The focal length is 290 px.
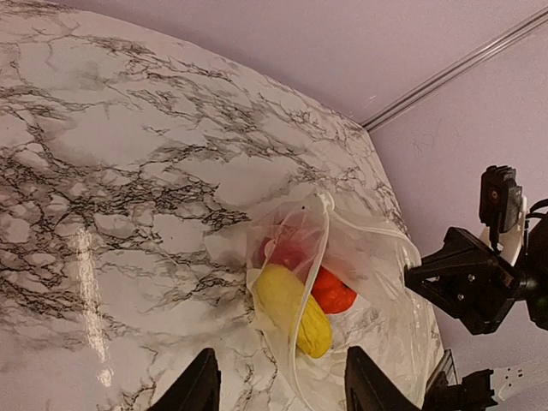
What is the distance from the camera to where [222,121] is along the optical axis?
1.285ft

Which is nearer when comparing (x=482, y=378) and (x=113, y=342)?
(x=113, y=342)

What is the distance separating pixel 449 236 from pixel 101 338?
33.4 cm

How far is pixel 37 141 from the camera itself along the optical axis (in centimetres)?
19.8

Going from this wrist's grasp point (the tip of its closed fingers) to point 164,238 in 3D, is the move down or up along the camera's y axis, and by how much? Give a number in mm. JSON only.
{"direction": "up", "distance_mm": 27}

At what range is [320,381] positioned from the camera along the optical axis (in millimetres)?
314

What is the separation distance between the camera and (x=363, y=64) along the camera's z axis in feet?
2.010

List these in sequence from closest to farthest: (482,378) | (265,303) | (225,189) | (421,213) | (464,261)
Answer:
(464,261) < (265,303) < (225,189) < (482,378) < (421,213)

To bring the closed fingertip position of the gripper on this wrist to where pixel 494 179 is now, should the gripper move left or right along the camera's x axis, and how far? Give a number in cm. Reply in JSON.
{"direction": "right", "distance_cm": 17.8}

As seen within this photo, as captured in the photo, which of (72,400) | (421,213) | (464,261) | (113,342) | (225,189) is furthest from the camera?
(421,213)

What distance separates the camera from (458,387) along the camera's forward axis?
0.458 metres

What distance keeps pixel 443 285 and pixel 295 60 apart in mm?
514

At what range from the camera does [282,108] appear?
0.531m

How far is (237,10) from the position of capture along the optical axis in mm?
404

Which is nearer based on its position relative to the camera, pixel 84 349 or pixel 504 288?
pixel 84 349

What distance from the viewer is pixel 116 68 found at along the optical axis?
29.3cm

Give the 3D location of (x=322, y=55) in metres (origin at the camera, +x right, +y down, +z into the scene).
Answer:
(0.093, -0.336, 0.558)

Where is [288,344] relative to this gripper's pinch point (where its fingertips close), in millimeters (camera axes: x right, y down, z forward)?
(8, 87, 188)

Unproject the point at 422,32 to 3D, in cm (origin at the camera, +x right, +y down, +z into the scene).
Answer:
(33.9, -42.3, 53.6)

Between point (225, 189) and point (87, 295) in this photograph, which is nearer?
point (87, 295)

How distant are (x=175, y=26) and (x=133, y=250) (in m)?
0.379

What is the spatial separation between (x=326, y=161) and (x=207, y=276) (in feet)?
1.199

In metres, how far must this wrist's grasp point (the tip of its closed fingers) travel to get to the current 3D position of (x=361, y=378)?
0.032

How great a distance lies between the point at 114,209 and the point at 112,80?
170 mm

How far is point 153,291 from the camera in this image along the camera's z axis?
0.232m

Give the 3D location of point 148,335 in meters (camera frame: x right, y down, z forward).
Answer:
(-0.110, 0.104, 0.212)

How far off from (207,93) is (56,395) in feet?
1.326
